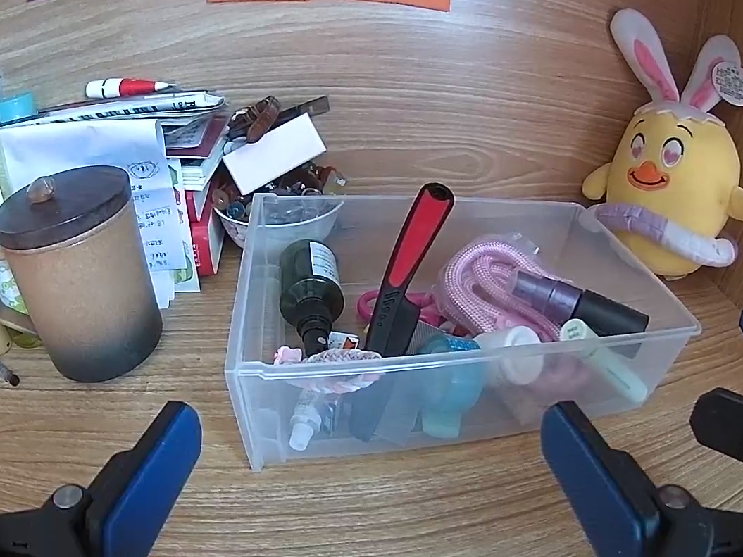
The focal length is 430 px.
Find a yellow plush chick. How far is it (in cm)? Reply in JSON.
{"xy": [671, 187], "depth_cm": 31.9}
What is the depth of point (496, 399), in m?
0.20
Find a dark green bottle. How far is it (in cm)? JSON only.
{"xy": [310, 302], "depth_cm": 26.1}
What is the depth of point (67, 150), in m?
0.21
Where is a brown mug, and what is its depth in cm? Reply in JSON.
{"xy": [68, 235], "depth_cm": 17.6}
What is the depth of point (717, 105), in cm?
32.5
